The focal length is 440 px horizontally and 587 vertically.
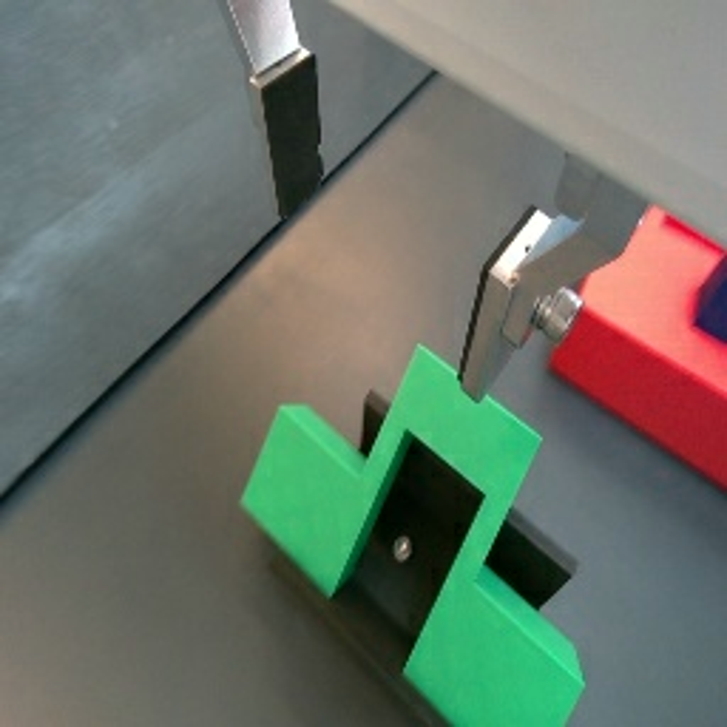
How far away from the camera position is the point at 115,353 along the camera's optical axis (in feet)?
0.942

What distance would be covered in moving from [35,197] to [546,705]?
1.109ft

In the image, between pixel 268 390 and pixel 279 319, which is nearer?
pixel 268 390

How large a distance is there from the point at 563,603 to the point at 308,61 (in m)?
0.242

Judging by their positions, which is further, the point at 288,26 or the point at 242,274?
the point at 242,274

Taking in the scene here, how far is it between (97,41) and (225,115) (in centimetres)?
8.9

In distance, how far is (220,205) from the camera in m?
0.336

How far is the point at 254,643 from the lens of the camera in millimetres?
228

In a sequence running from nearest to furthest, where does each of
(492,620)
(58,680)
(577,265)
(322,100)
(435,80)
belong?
(577,265), (492,620), (58,680), (322,100), (435,80)

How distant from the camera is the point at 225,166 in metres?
0.341

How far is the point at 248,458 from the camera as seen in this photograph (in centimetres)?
27.6

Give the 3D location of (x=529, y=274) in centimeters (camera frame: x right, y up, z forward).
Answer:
(4.1, 1.6, 10.4)

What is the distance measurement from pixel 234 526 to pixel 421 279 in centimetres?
20.0

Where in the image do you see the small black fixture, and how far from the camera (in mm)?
(540,566), 215 mm

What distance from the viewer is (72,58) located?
28.4 cm

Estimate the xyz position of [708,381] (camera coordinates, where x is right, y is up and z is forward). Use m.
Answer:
(0.205, -0.008, 0.254)

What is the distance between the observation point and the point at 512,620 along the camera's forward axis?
18.4 centimetres

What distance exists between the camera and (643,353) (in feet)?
0.879
